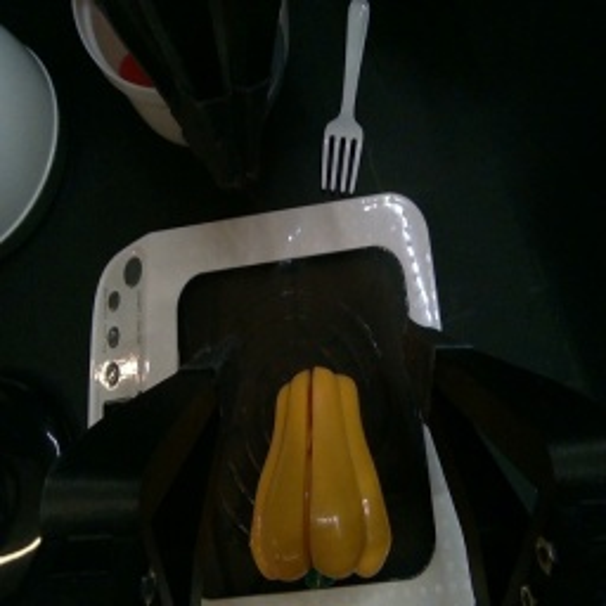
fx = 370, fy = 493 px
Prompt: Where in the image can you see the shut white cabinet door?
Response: can't see any shut white cabinet door

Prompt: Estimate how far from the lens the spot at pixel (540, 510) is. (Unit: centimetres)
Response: 7.5

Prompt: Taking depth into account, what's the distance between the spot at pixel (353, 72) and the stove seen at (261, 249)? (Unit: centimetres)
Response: 12.0

